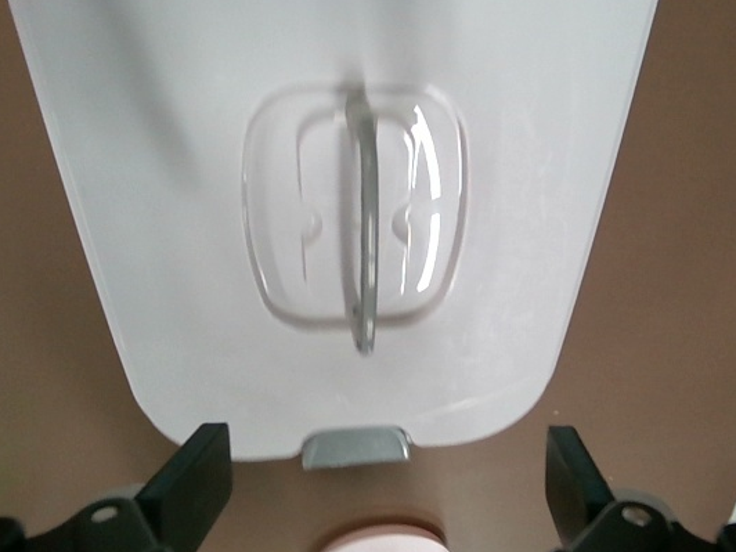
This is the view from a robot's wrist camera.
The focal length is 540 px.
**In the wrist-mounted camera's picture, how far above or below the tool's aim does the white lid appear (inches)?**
up: 4.2 in

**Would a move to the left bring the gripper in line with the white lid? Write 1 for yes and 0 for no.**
1

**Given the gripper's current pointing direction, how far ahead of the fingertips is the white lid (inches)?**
around 1.9 in

